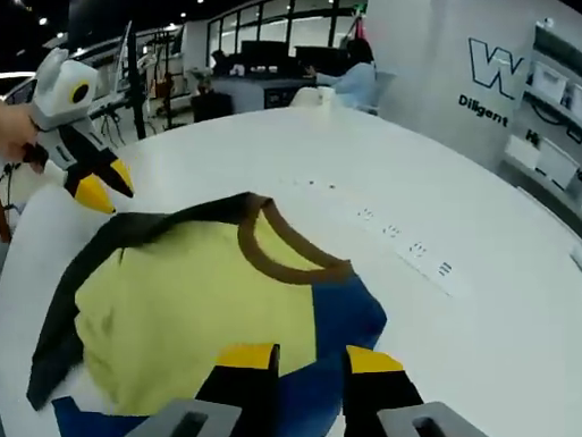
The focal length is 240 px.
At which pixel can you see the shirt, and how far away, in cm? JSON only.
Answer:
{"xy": [202, 293], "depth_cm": 19.5}

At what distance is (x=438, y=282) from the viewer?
0.746ft

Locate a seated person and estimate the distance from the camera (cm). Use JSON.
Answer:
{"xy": [357, 72], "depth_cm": 169.8}

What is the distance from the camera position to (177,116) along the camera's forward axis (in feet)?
11.97

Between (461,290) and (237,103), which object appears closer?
(461,290)

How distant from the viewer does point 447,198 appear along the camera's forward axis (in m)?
0.38

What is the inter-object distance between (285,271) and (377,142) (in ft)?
1.60

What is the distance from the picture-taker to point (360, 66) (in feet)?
5.50

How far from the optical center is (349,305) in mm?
193

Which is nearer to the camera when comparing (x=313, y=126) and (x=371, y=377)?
(x=371, y=377)

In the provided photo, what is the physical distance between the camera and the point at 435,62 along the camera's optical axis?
5.482ft

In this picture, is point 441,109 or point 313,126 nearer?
point 313,126

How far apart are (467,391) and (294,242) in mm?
237

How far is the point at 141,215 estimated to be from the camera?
0.834ft

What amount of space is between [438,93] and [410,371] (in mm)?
2520

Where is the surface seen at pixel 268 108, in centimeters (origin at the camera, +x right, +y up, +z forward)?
(-21.8, 101.8, 206.0)

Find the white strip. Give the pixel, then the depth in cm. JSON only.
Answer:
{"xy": [405, 250], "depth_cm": 26.7}

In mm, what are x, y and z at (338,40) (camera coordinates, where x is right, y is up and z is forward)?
(663, 2727, 2874)

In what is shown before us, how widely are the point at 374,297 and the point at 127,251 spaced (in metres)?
0.24

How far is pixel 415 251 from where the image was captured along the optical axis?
0.872 ft
